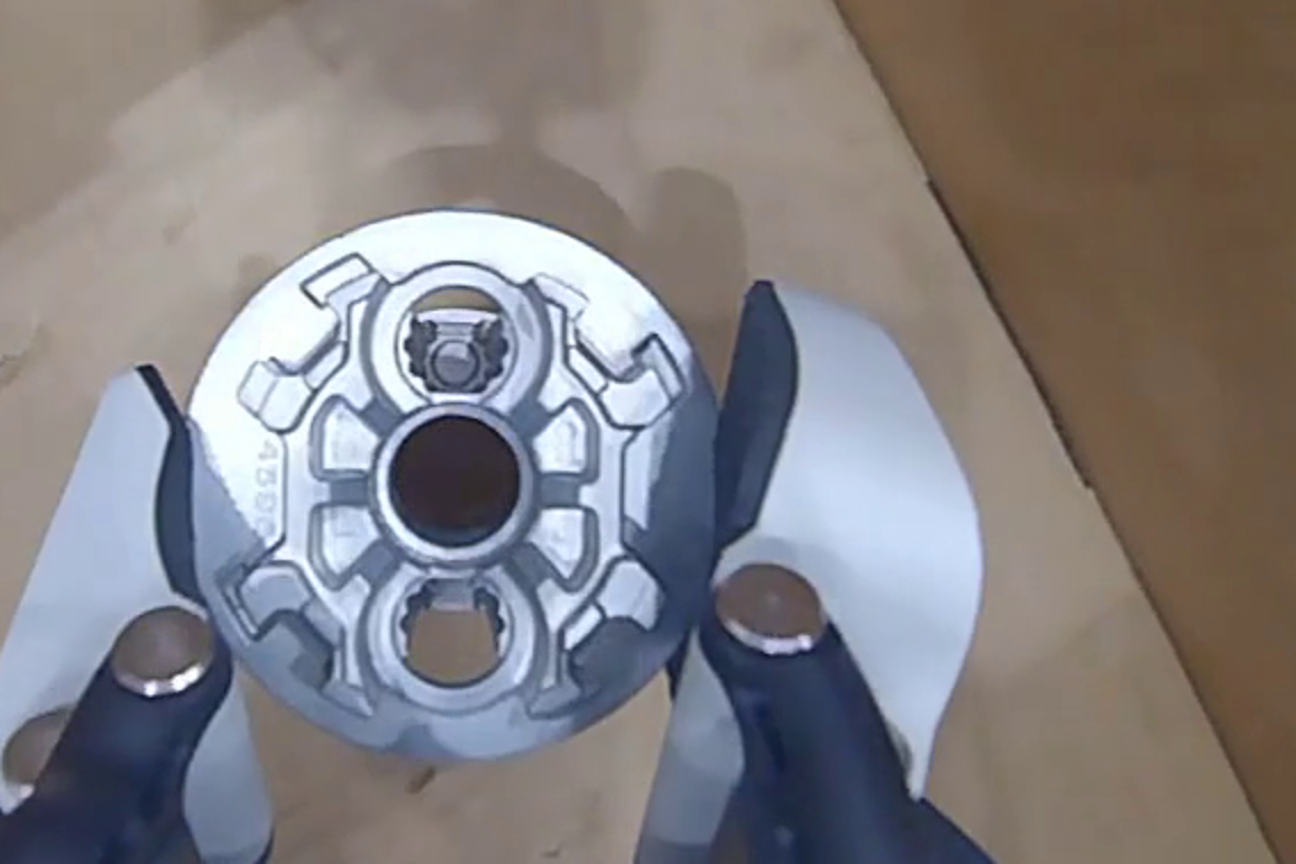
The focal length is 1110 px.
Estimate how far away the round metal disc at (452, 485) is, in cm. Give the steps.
Real size ≈ 5.5 cm
Endpoints: (452, 211), (452, 760)
Size in pixels = 760 − 211 = 549 px
Depth = focal length × real size / size in pixels = 1110 × 5.5 / 549 = 11.1 cm
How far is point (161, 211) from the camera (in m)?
0.174
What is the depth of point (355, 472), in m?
0.111
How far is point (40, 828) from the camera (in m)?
0.075
